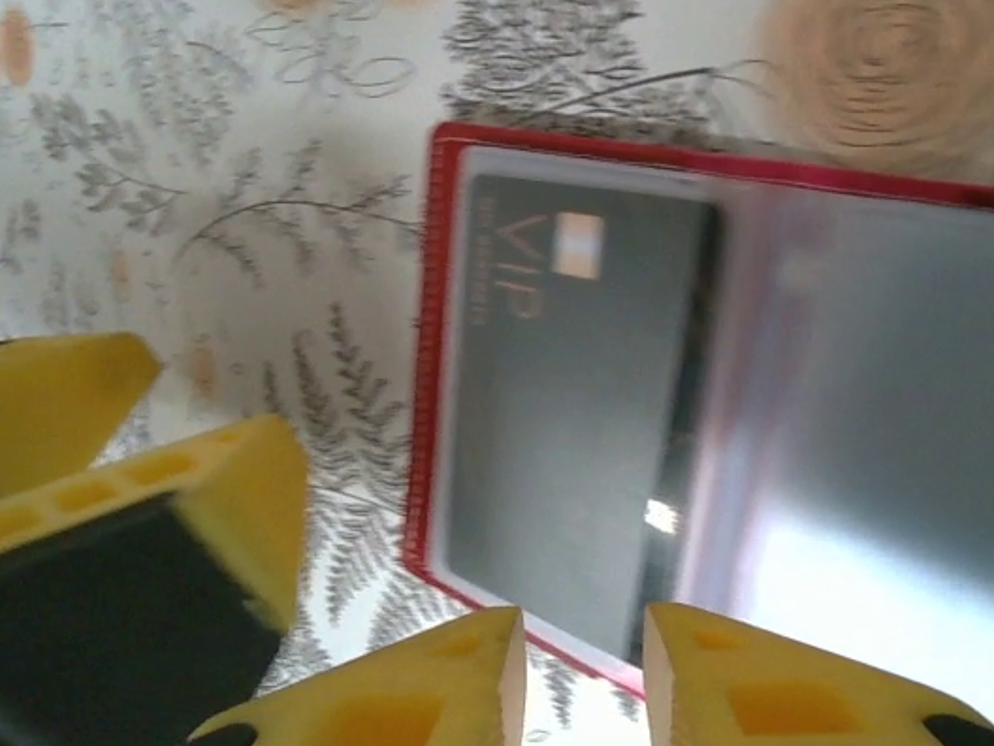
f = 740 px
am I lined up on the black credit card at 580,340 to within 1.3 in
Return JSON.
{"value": true}
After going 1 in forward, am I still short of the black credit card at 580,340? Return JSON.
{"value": true}
